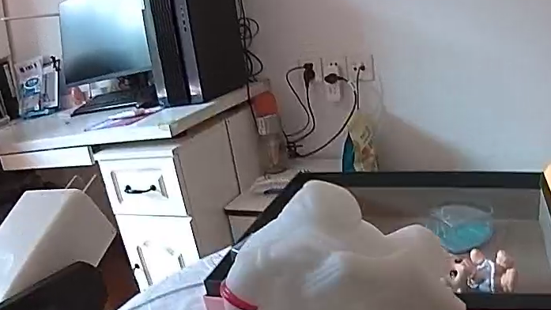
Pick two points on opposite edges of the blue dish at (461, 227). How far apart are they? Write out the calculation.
Real span ≈ 5.4 cm
Opposite edges: (447, 205), (481, 247)
Span in pixels = √((481 - 447)² + (247 - 205)²) = 54 px
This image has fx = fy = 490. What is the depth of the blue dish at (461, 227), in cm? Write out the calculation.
Depth = focal length · real span / span in pixels = 490 · 5.4 / 54 = 49.0 cm
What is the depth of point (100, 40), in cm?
158.0
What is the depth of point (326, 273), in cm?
9.2
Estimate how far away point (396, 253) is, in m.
0.10
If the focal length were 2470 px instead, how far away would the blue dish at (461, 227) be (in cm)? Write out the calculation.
Depth = focal length · real span / span in pixels = 2470 · 5.4 / 54 = 247.0 cm
